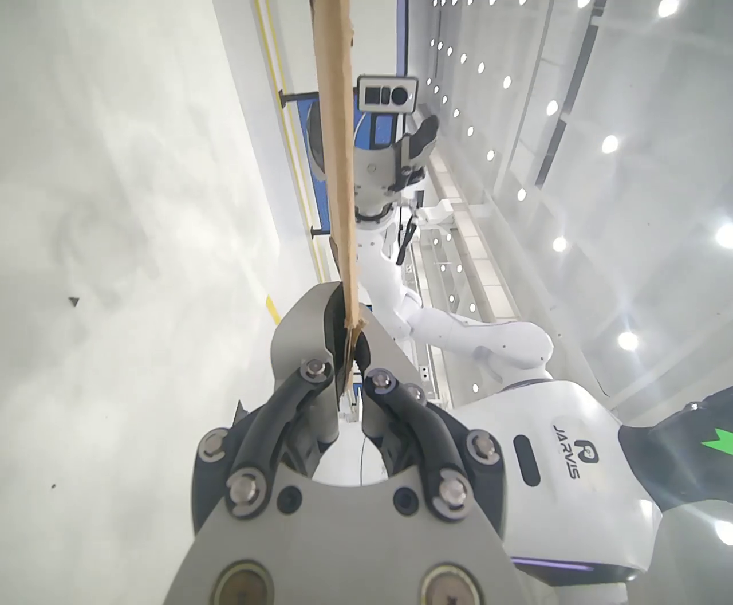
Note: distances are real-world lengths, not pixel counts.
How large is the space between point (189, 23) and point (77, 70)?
220 mm

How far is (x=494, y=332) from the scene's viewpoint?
58.0cm

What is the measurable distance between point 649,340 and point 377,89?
4484 mm

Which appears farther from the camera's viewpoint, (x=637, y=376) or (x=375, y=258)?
(x=637, y=376)

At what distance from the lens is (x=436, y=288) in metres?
6.163

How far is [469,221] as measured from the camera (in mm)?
6092

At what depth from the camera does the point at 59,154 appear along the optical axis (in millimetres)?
176

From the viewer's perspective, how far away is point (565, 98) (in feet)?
11.899

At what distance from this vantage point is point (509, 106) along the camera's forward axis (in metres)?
4.694

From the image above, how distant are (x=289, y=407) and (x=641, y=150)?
4678 millimetres

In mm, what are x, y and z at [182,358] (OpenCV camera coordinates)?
(-194, 59, 312)

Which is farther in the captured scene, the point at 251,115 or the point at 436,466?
the point at 251,115

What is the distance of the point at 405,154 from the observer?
0.832ft

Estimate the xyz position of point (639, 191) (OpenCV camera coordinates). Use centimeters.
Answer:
(336.7, -134.9, 291.5)

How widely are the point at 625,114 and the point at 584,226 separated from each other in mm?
1387

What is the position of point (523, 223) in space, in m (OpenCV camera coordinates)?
(3.150, -1.540, 4.881)

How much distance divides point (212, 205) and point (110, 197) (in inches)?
6.55

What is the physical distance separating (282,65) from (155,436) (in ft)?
10.144

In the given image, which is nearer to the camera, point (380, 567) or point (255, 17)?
point (380, 567)

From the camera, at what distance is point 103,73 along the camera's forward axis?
0.669 feet

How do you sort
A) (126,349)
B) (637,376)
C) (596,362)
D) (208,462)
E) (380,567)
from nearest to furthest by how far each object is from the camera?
(380,567), (208,462), (126,349), (637,376), (596,362)

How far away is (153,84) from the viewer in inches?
10.38

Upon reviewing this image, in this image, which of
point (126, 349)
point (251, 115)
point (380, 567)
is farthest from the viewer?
point (251, 115)
